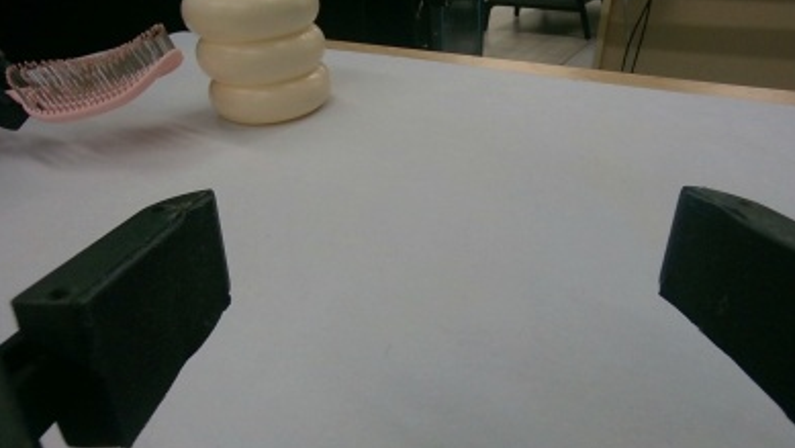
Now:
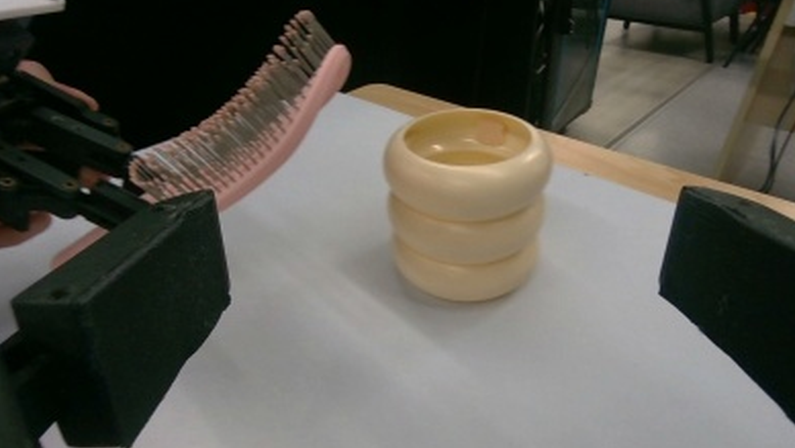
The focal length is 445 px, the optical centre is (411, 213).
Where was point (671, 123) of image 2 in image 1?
hidden
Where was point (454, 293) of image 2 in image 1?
[262, 114]
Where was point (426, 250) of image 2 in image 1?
[231, 78]
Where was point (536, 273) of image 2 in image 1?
[338, 108]
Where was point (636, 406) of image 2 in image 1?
[384, 153]
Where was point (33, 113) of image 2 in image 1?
out of view
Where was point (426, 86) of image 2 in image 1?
hidden
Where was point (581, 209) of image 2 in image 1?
[387, 75]
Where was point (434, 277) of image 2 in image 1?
[244, 104]
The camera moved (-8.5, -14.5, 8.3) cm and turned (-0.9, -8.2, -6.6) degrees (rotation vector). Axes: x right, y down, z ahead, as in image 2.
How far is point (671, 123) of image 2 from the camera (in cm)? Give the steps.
In image 1: hidden, so can't triangulate
Depth ≈ 207.6 cm
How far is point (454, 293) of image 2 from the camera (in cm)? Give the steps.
In image 1: (262, 114)
Lens distortion: small
With the camera's turn undone = (262, 114) rotated by (0.9, 8.2, 6.6) degrees = (342, 98)
Shift in y = 98 - 293 = -195 px
Pixels from centre = 98 - 213 = -115 px
Depth = (focal length · move down - pixels from centre · move ahead) / shift = (445 · (-14.5) - (-115) · 8.3) / (-195) = (-6452.5 - (-954.5)) / (-195) = -5498 / (-195) = 28.2 cm
